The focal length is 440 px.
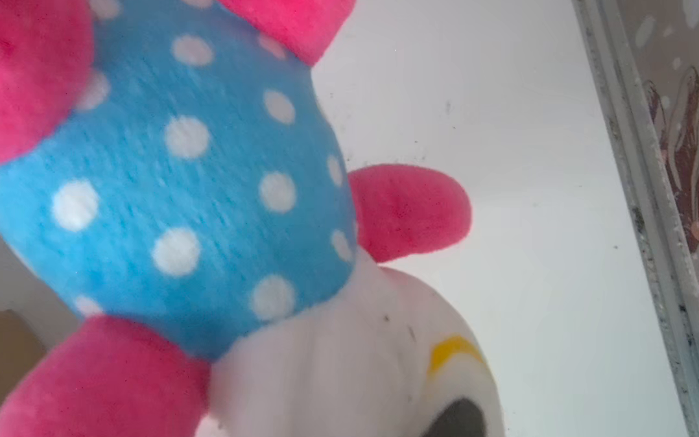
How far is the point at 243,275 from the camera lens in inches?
3.14

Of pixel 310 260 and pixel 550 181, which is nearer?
pixel 310 260

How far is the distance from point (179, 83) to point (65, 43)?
0.019m

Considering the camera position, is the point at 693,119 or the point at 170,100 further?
the point at 693,119

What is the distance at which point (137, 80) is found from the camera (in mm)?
76

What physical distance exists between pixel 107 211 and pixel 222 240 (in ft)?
0.066

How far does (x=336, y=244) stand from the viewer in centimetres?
9.4

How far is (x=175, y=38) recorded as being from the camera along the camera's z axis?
3.31 inches

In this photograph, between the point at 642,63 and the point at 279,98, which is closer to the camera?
the point at 279,98

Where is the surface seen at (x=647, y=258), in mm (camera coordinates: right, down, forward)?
(265, 35, 417)

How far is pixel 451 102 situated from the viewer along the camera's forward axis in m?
0.419

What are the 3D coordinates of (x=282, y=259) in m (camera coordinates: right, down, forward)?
(-0.013, 0.008, 0.084)

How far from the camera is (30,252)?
0.243ft

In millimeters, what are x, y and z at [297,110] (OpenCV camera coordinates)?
(-12, -22, 98)

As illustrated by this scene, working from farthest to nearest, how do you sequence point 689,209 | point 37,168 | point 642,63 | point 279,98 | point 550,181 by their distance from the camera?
point 642,63
point 689,209
point 550,181
point 279,98
point 37,168

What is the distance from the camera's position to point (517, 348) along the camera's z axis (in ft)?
1.210

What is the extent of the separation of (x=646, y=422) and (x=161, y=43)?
0.428 meters

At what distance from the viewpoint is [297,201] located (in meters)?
0.089

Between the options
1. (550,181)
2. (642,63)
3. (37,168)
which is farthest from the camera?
(642,63)

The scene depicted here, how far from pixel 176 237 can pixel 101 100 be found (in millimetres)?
25

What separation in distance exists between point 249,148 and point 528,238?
0.353 m

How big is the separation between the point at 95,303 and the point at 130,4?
0.054 metres

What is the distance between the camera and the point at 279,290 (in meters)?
0.083
